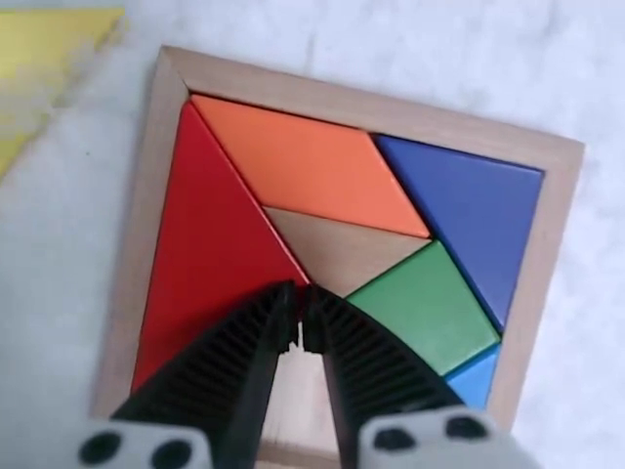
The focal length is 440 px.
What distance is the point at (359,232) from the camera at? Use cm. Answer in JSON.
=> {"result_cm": 12.3}
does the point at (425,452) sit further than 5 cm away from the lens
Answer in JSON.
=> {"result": true}
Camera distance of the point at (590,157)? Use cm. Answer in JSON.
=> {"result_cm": 12.8}
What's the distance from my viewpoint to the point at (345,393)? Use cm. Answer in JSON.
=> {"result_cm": 8.8}
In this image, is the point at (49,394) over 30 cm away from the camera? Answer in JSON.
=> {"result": false}
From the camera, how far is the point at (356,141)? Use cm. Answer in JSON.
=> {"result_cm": 12.0}
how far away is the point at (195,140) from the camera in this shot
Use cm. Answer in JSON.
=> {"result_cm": 12.1}
